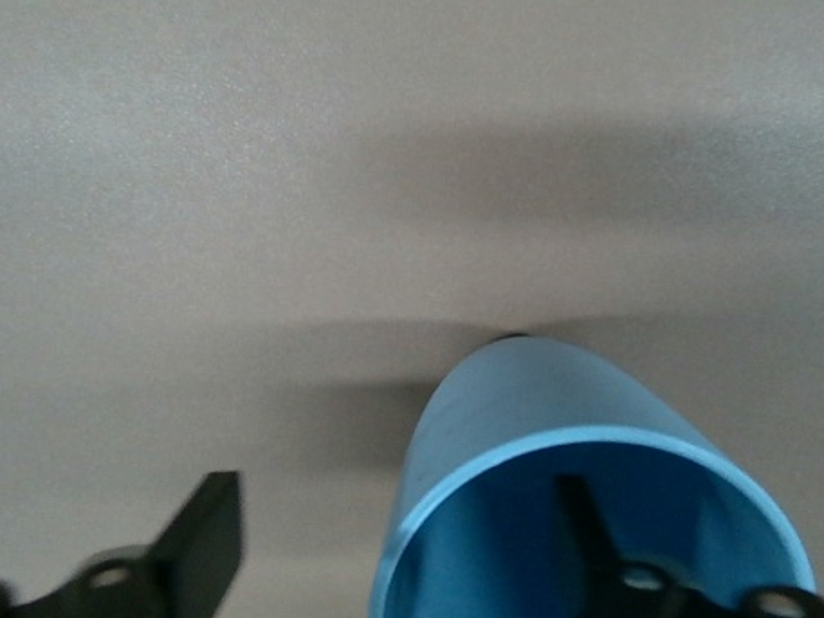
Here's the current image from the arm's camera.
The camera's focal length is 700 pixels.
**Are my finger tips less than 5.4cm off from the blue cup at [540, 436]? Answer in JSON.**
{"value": false}

